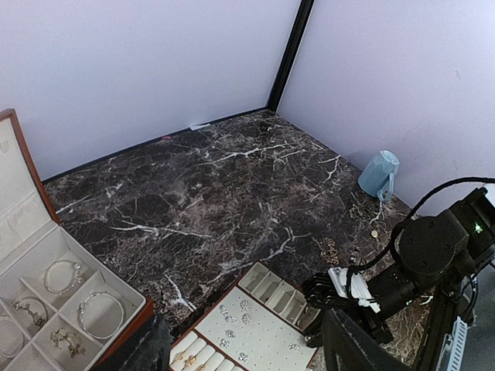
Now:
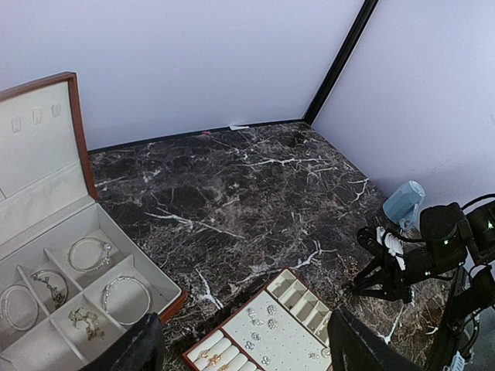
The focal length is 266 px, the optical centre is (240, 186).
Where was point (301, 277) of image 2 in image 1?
[274, 268]
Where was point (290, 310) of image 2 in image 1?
[265, 303]
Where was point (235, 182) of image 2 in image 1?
[198, 182]
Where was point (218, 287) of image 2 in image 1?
[189, 289]
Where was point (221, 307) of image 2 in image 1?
[194, 309]
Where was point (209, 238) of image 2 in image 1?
[175, 242]
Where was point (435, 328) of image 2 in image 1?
[430, 296]
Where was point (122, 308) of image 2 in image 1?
[98, 323]
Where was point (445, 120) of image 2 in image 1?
[409, 83]
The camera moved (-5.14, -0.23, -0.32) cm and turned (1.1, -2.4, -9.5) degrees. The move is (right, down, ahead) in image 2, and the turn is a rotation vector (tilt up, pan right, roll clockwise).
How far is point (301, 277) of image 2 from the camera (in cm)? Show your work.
In image 1: (274, 268)
Lens distortion: too large to triangulate
Depth ≈ 42.1 cm
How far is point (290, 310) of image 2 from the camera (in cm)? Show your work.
In image 1: (265, 303)
Lens distortion: too large to triangulate
Depth ≈ 34.6 cm
